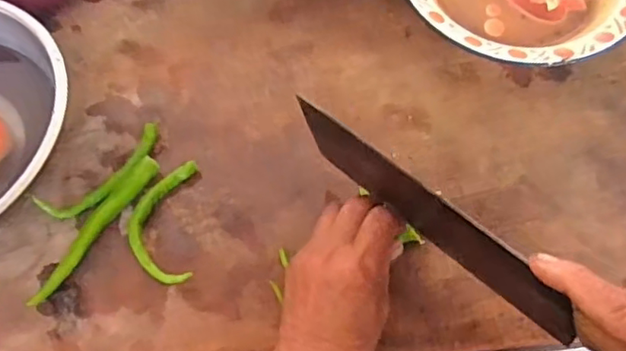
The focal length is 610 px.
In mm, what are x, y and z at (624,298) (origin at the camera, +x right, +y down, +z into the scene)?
(138, 55, 270)

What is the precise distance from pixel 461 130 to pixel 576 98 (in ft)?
0.315

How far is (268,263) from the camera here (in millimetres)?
449

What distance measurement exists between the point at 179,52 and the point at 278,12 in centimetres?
9.7

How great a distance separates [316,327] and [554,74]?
0.291m

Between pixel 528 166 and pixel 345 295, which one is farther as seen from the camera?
pixel 528 166

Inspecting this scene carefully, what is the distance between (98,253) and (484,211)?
0.948 feet

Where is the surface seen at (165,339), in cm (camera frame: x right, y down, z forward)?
(-10.2, 11.4, 42.6)

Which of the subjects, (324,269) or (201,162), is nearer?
(324,269)

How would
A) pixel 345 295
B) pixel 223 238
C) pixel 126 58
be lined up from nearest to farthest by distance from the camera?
pixel 345 295 < pixel 223 238 < pixel 126 58

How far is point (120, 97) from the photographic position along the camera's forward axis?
526 millimetres

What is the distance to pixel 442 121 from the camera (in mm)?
493

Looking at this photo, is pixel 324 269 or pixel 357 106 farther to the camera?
pixel 357 106

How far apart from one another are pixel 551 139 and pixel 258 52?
25.6cm

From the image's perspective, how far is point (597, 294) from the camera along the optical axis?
0.905 ft

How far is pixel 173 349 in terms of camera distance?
423 millimetres

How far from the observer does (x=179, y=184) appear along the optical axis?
0.481 m

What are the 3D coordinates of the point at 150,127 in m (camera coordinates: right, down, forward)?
(-0.131, -0.039, 0.496)

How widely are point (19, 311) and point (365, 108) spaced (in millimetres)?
302

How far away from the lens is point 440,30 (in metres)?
0.483

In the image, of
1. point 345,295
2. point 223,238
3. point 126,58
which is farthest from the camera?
point 126,58

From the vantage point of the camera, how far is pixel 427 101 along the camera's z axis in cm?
50.2

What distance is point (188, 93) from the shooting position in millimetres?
525
